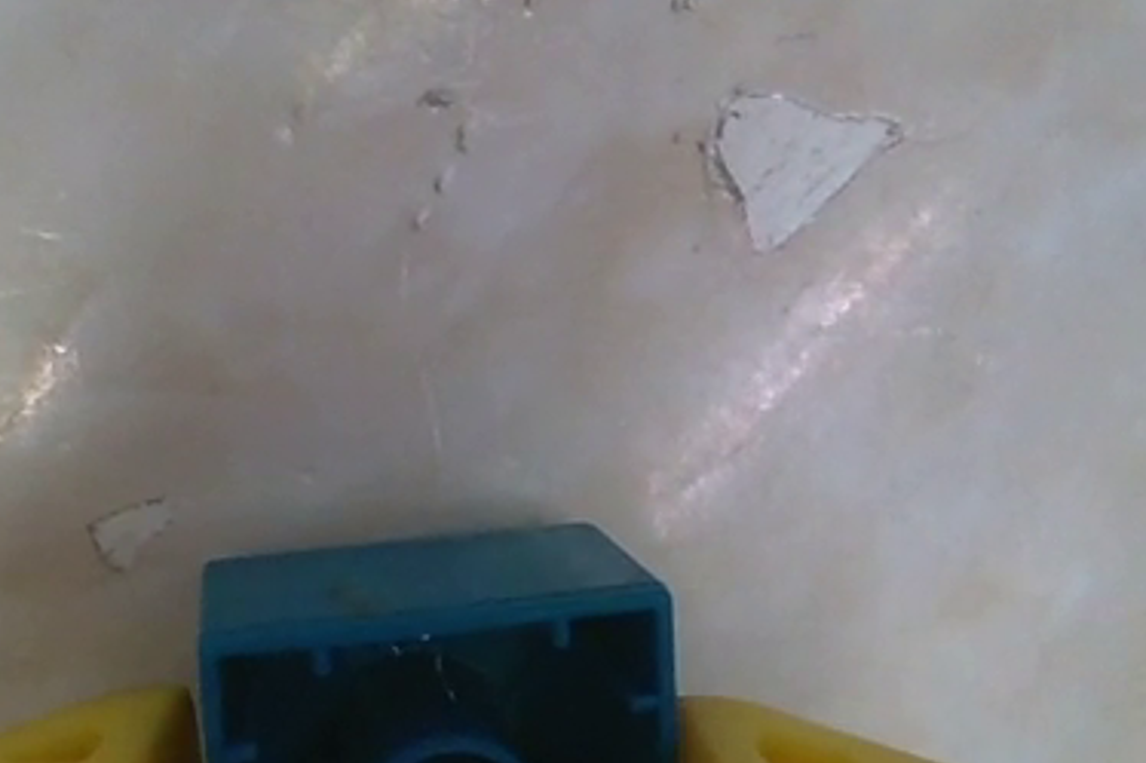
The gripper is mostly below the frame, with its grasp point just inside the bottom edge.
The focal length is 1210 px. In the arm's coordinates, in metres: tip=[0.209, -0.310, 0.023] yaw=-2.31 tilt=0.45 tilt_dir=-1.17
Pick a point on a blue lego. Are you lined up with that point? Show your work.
Blue lego: at (436, 715)
Spot straight below the gripper: (431, 753)
Offset right in the image ~ -0.002 m
Offset up in the image ~ 0.008 m
Image right, in the arm's axes = (cos(yaw), sin(yaw)) = (cos(-2.31), sin(-2.31)) = (-0.674, -0.739)
Image up, in the arm's axes = (-sin(yaw), cos(yaw)) = (0.739, -0.674)
Move = offset right * image right + offset up * image up = -0.002 * (-0.674, -0.739) + 0.008 * (0.739, -0.674) = (0.007, -0.004) m
New position = tip + move = (0.209, -0.310) + (0.007, -0.004) = (0.216, -0.314) m
Length of the move = sqrt(0.007**2 + (-0.004)**2) = 0.008 m
Lined up (within 0.02 m)? 0.008 < 0.02, so yes
